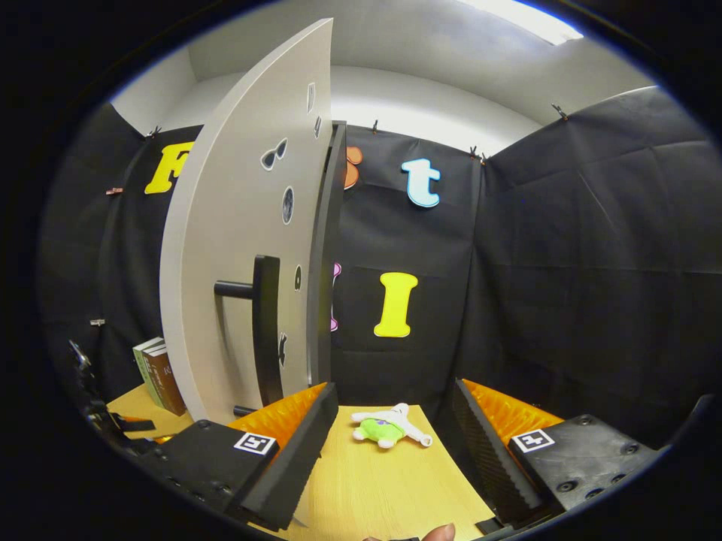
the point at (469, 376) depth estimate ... 90 cm
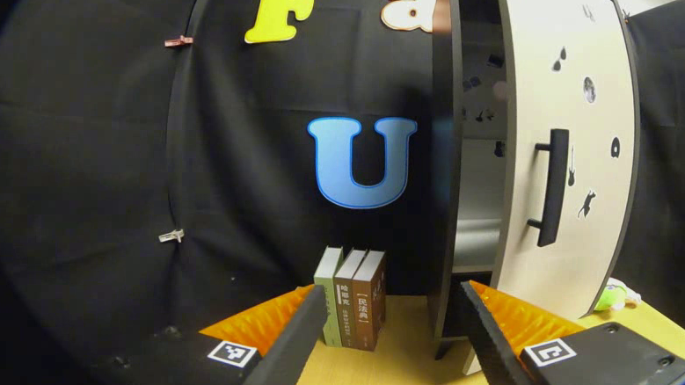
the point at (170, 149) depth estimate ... 79 cm
